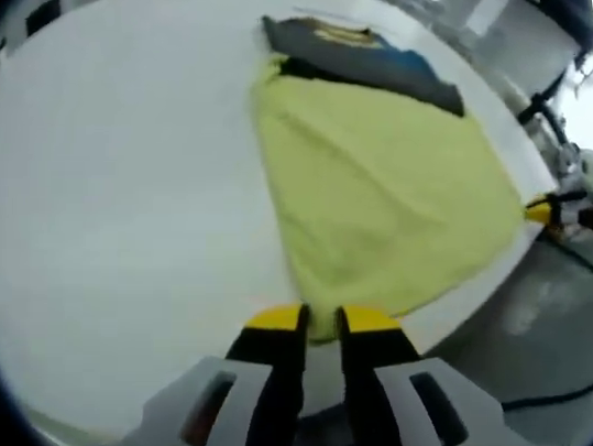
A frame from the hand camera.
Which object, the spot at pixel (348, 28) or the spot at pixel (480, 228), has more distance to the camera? spot at pixel (348, 28)
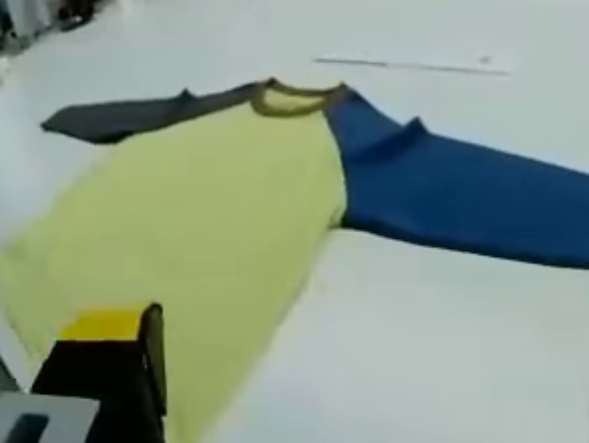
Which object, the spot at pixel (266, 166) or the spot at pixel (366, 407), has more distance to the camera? spot at pixel (266, 166)
